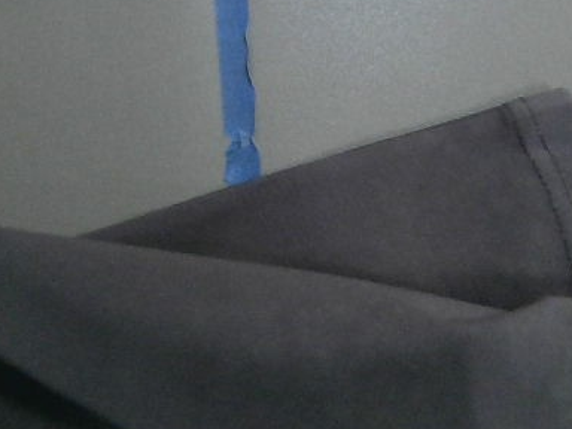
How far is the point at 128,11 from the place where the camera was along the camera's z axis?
201 mm

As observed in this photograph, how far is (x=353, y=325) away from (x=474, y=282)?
0.042 m

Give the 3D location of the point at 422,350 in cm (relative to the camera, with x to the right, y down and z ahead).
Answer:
(3.8, 3.8, 19.2)

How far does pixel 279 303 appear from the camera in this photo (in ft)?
0.625

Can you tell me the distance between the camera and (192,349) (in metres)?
0.184

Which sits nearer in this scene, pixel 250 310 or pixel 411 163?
pixel 250 310

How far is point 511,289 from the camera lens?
208 mm

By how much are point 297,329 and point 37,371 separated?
6.8 centimetres

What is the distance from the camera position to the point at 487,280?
208 mm

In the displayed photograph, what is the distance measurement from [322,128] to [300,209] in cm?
2.6

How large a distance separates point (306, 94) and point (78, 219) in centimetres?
7.5

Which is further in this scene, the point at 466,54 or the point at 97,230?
the point at 466,54

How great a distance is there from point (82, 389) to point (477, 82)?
14.7 centimetres

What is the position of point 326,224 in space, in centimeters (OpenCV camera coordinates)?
(1.2, 0.3, 20.3)

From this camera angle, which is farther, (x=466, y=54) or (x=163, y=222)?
(x=466, y=54)

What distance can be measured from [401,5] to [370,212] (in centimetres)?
6.8

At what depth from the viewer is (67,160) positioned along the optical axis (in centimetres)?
19.3

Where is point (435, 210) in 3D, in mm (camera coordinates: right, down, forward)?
(45, -1, 208)

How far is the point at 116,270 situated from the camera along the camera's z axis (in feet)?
0.607

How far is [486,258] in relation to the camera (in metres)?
0.208

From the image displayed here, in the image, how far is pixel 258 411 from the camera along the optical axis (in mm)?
187
